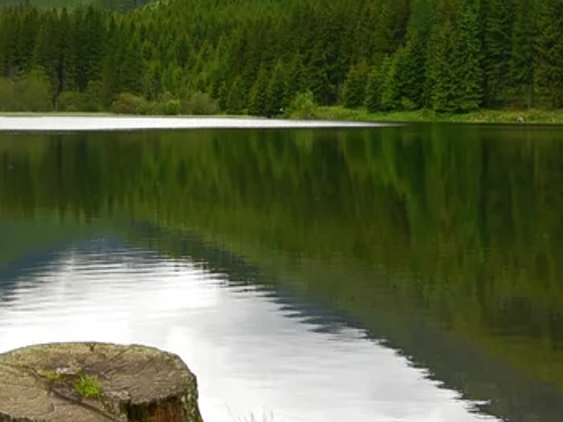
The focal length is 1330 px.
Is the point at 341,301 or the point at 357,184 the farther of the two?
the point at 357,184

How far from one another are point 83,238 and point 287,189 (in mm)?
16497

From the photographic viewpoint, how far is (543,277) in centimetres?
2570

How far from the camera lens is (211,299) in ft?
76.4

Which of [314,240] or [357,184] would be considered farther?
[357,184]

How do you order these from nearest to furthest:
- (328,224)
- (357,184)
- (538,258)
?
(538,258) → (328,224) → (357,184)

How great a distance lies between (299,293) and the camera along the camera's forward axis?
79.4ft

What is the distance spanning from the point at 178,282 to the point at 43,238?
738 centimetres

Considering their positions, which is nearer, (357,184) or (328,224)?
(328,224)

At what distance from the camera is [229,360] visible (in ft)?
60.0

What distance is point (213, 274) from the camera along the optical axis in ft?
86.4

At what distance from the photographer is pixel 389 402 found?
625 inches

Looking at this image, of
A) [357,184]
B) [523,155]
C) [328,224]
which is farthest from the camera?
[523,155]

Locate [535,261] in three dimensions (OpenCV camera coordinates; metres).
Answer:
(5.08, 0.99, 27.86)

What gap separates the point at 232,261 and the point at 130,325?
307 inches

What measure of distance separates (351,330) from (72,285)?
6.30 metres

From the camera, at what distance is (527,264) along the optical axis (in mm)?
27420

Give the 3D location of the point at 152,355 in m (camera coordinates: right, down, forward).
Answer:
(-0.91, 0.99, 9.19)

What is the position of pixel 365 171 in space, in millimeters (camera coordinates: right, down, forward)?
(3400, -1718, 56981)

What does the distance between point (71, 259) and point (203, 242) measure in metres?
4.36

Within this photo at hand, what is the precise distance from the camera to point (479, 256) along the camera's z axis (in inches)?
1131

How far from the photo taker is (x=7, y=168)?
57.2 meters

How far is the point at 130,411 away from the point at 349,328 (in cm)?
1260
